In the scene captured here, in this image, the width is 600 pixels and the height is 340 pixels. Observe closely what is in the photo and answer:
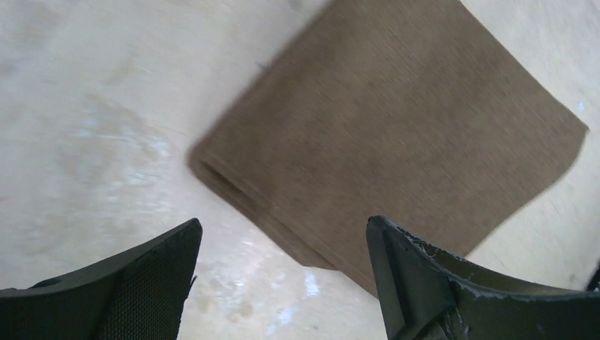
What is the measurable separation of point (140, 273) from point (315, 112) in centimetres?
18.9

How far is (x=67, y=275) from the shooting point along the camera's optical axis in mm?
82

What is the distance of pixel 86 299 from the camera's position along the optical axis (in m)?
0.072

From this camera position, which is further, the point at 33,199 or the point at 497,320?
the point at 33,199

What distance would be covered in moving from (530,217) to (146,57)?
36.6 cm

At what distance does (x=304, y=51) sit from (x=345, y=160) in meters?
0.096

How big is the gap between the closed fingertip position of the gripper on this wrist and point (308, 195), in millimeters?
113

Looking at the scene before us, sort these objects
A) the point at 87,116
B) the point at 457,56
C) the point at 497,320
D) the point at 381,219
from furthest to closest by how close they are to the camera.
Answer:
the point at 457,56, the point at 87,116, the point at 381,219, the point at 497,320

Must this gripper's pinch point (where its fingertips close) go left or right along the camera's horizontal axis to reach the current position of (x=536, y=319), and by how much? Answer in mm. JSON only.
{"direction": "right", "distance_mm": 48}

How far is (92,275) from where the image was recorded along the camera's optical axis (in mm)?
82

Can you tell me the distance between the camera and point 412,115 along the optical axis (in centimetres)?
26.2

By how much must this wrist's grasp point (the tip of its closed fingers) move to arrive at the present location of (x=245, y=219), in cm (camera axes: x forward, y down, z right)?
(11.1, 1.4, -4.3)

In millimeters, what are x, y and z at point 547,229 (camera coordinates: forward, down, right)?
(286, 53, 231)

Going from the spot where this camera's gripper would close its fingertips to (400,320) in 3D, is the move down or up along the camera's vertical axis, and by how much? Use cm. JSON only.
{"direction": "down", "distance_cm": 3.4}

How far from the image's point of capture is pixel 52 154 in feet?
0.788

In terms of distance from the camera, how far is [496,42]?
264 millimetres

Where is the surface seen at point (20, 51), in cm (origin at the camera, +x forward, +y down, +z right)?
(23.1, -9.3, -21.7)

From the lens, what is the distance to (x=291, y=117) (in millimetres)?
254

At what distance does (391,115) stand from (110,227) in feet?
0.832

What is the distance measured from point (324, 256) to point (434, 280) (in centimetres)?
18.3

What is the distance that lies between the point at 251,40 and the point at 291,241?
0.171m

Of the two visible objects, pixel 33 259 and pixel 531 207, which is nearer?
pixel 33 259

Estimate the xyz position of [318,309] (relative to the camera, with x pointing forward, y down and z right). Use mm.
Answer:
(273, 123, 12)

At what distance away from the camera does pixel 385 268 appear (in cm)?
13.9

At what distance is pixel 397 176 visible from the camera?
0.868ft

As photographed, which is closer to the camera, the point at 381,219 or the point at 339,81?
the point at 381,219

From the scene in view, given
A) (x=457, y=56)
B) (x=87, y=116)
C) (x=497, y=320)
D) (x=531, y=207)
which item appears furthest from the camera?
(x=531, y=207)
